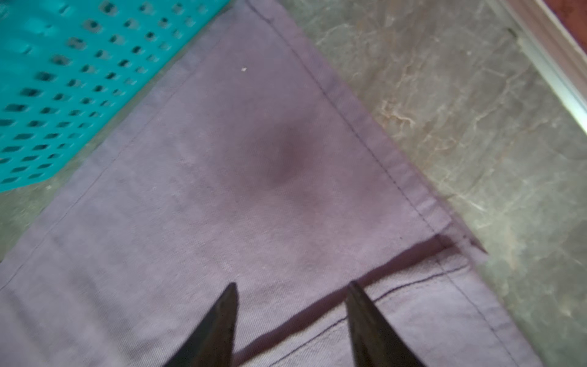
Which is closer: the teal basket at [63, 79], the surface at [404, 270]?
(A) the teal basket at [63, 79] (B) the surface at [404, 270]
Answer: (A) the teal basket at [63, 79]
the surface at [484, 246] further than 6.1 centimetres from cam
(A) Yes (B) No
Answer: (A) Yes
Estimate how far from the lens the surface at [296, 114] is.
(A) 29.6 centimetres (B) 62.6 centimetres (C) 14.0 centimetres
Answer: (C) 14.0 centimetres
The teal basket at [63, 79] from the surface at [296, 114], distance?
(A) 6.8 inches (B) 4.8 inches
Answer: (B) 4.8 inches
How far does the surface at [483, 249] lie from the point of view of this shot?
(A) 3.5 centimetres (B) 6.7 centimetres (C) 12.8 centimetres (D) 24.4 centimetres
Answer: (C) 12.8 centimetres
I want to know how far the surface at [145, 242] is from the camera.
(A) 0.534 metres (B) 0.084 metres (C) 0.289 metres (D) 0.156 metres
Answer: (D) 0.156 metres
